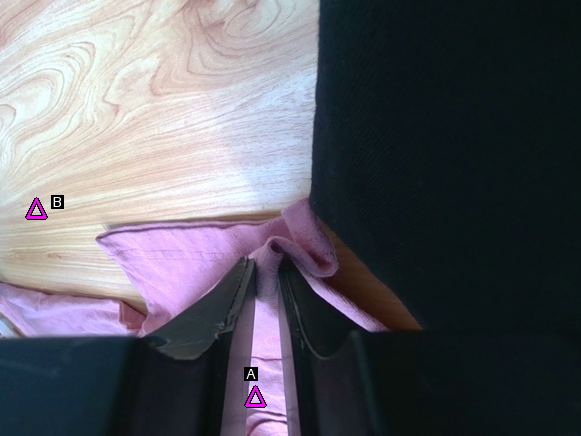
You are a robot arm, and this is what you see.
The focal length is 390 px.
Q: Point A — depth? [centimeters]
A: The depth of point A is 28.1cm.
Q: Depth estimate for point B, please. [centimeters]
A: Along the camera's viewing axis, point B is 27.9cm out.
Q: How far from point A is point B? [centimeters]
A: The segment joining point B and point A has a length of 21.3cm.
